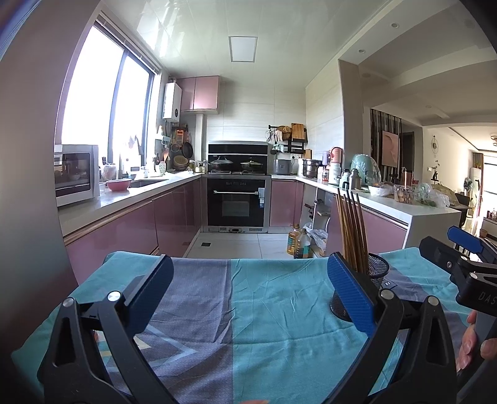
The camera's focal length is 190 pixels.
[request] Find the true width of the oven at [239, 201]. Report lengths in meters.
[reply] 0.825 meters
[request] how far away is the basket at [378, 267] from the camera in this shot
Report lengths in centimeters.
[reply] 26.1 centimeters
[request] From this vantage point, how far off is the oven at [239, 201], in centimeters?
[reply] 248.6 centimeters
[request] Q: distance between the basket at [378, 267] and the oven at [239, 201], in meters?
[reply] 2.257 meters
